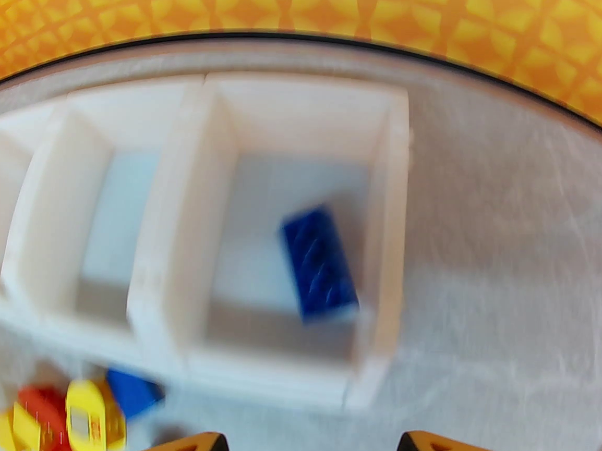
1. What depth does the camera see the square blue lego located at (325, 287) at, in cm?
20.8
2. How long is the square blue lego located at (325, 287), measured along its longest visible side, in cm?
6.3
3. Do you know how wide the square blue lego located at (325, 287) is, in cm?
3.2
